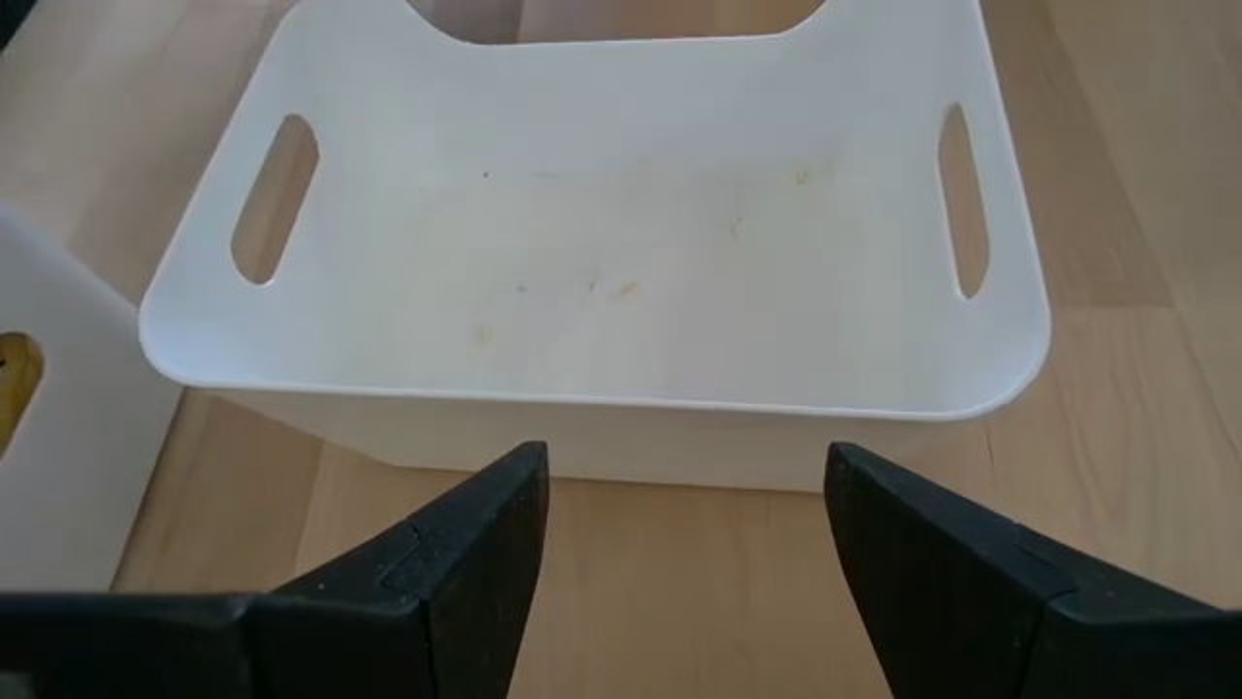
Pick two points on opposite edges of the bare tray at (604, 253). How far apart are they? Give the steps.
Real size ≈ 19.3 cm
Opposite edges: (169, 245), (1035, 245)
Apparent size = 1035 − 169 = 866 px
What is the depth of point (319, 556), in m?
0.194
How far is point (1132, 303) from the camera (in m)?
0.204
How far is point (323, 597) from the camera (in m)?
0.056
